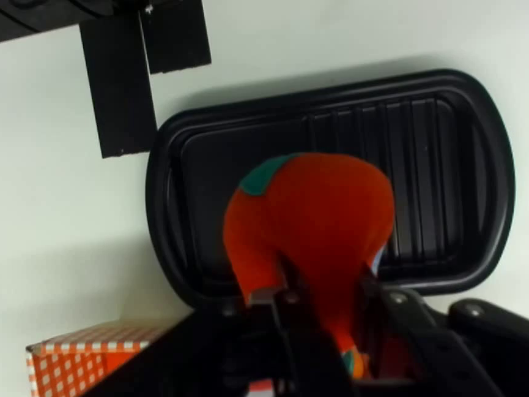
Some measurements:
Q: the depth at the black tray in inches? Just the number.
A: 12.9
